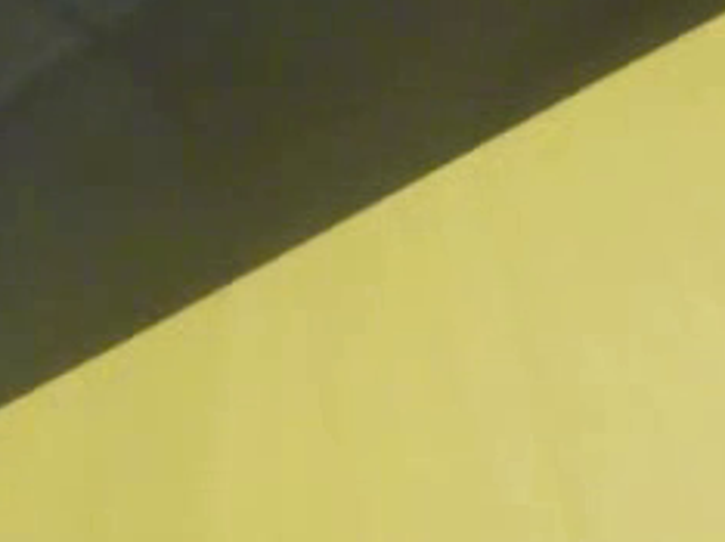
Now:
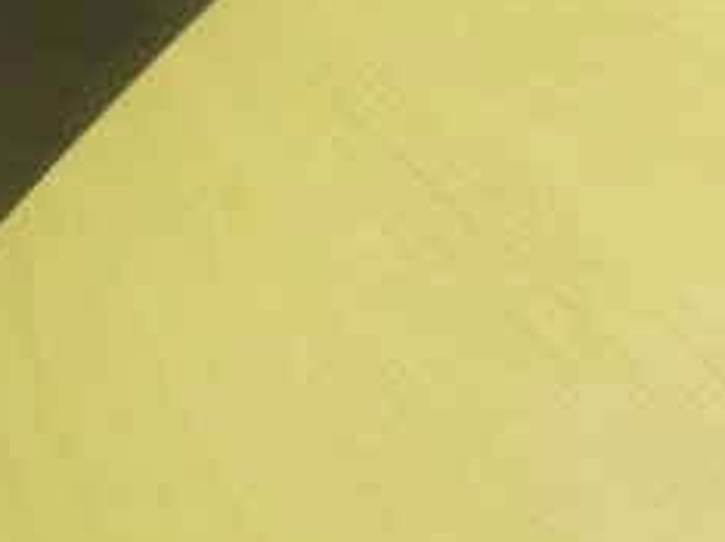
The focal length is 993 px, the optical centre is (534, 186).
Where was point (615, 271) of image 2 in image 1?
out of view
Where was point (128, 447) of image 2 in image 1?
[675, 470]
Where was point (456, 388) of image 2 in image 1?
out of view
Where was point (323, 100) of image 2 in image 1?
out of view
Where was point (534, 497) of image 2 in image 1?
out of view
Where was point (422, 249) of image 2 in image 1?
out of view
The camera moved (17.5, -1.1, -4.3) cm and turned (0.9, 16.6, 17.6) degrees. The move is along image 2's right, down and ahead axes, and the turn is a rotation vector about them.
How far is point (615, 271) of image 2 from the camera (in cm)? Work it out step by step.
Match in image 1: out of view, so can't triangulate
Depth by eye: about 35.4 cm
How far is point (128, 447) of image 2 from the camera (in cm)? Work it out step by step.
Match in image 1: (675, 470)
Lens distortion: too large to triangulate
Depth by eye: about 42.7 cm
